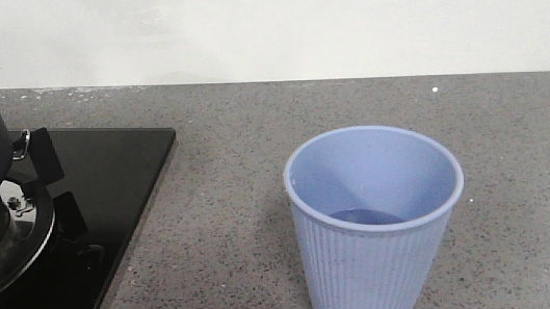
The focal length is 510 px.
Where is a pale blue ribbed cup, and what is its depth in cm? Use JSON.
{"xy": [389, 182], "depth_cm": 28.1}
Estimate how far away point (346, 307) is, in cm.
26.3
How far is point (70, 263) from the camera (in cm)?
36.5
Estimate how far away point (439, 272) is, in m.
0.327
